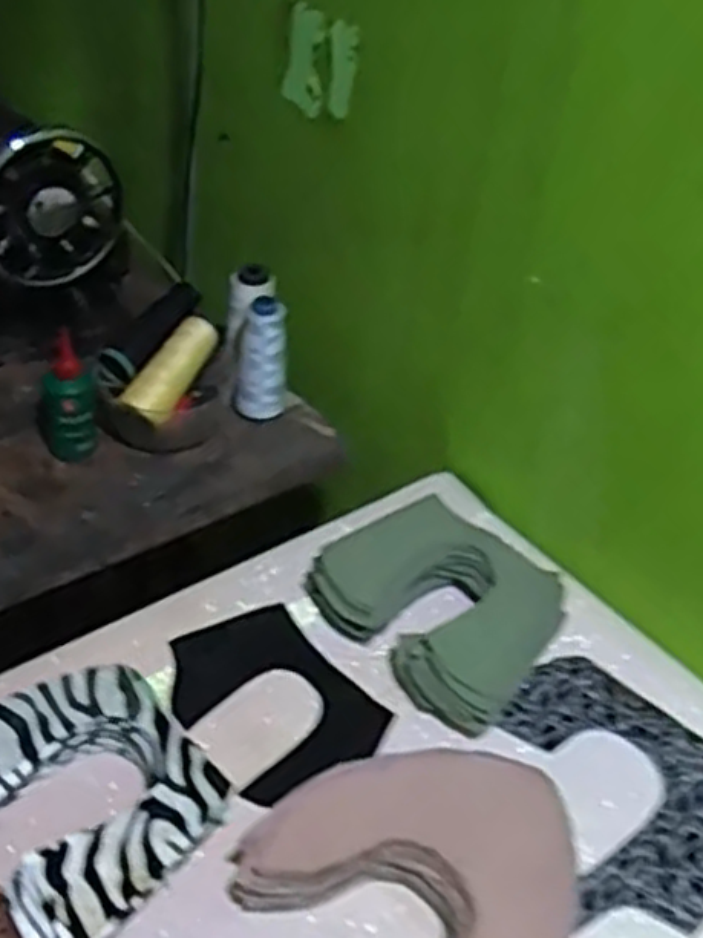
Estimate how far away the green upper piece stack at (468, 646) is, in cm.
73.2
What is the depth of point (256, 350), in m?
0.89
